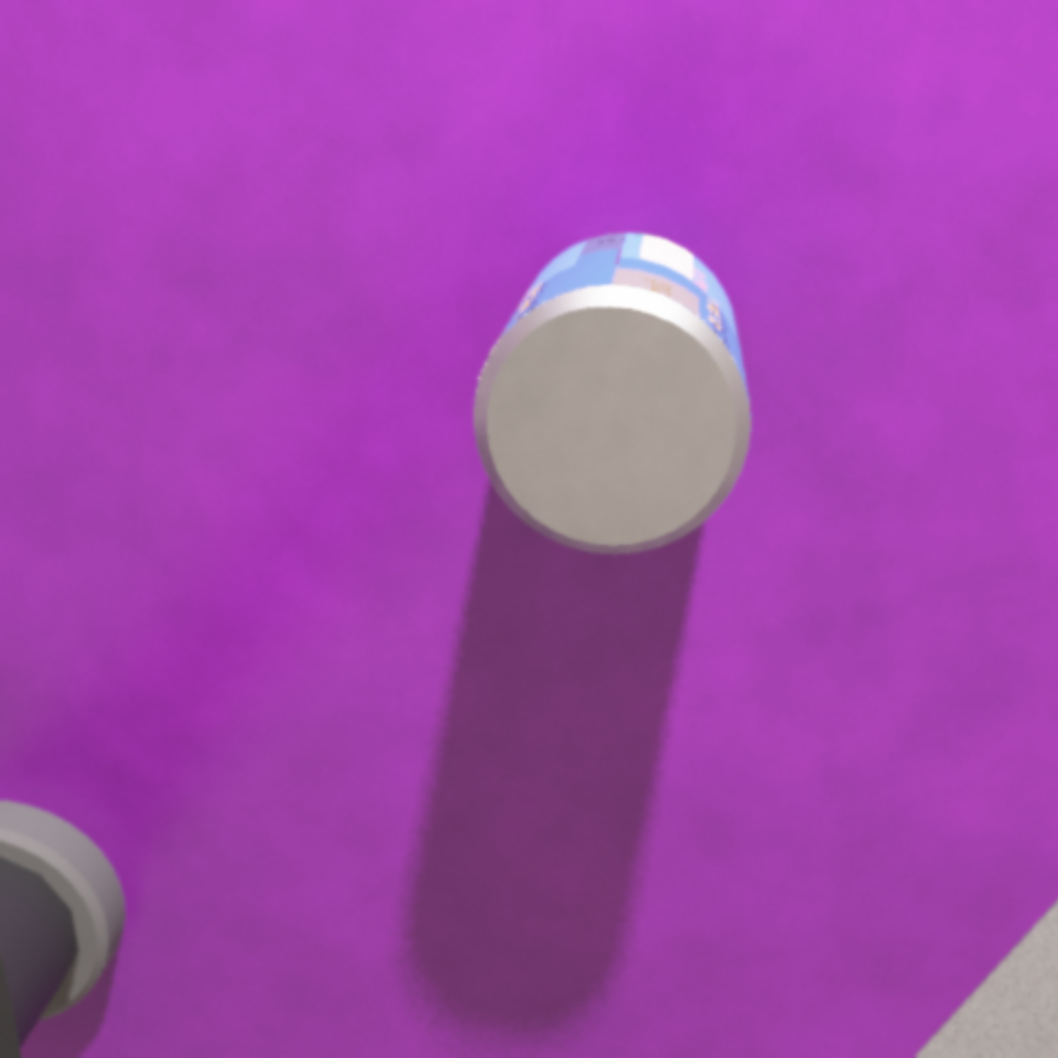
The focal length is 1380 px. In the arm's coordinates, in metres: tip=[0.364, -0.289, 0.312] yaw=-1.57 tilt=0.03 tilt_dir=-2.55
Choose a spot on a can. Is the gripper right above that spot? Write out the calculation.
Can: at (616, 397)
Spot straight below the gripper: (692, 249)
Error right in the picture ~ -0.020 m
Error up in the picture ~ -0.023 m
Picture right, in the arm's axes = (cos(yaw), sin(yaw)) = (cos(-1.57), sin(-1.57)) = (0.001, -1.000)
Picture up, in the arm's axes = (-sin(yaw), cos(yaw)) = (1.000, 0.001)
Move = error right * picture right + error up * picture up = -0.020 * (0.001, -1.000) + (-0.023) * (1.000, 0.001) = (-0.023, 0.020) m
Target = tip + move = (0.364, -0.289) + (-0.023, 0.020) = (0.341, -0.269) m
Length of the move = sqrt((-0.023)**2 + 0.020**2) = 0.030 m
Lined up (within 0.02 m)? 0.030 >= 0.02, so no
